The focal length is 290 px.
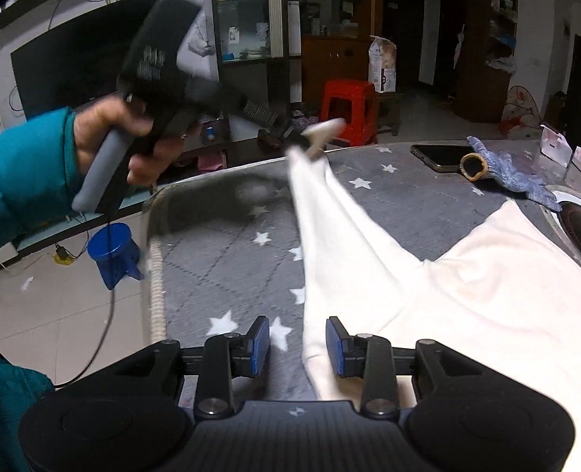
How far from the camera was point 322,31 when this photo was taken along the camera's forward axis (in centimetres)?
179.5

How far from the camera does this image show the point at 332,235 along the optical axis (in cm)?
20.1

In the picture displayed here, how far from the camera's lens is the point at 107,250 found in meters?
0.921

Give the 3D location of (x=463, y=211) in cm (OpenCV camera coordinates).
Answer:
(19.4, -3.0, 27.7)

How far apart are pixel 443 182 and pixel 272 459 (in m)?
0.366

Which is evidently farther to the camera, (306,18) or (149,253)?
(306,18)

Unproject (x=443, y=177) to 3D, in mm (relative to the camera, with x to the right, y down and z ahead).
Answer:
(203, -81, 336)

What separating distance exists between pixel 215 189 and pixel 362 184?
16.8 cm

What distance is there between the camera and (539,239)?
8.89 inches

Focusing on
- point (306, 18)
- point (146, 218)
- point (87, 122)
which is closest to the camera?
point (87, 122)

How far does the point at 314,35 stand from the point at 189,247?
6.818 feet

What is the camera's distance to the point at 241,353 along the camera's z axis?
0.295 feet

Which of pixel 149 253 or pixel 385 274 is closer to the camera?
pixel 385 274

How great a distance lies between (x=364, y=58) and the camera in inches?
72.86

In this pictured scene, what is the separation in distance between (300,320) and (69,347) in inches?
44.54

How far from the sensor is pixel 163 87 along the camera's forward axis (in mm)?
152

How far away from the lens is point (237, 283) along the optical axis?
21.0 cm

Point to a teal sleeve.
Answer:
(28, 169)
